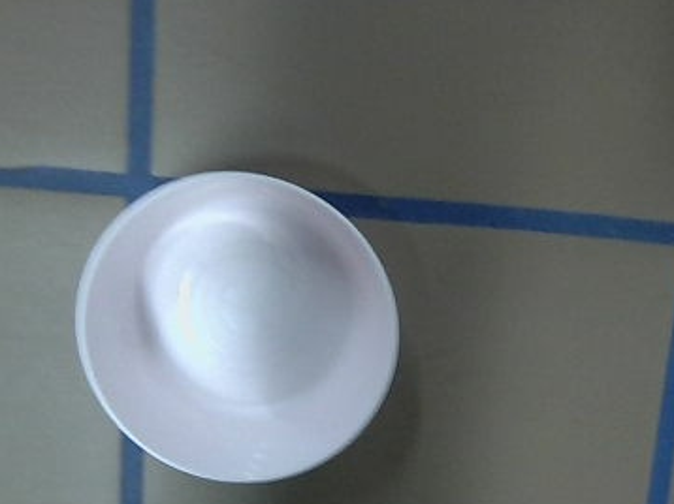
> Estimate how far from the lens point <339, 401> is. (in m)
0.356 meters.
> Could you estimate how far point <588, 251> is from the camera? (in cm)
37.4 centimeters.
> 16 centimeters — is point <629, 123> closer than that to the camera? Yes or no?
No.
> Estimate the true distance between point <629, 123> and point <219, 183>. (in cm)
17.3 centimeters.
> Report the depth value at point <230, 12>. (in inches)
14.2 inches.
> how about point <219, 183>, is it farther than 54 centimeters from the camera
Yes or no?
No.
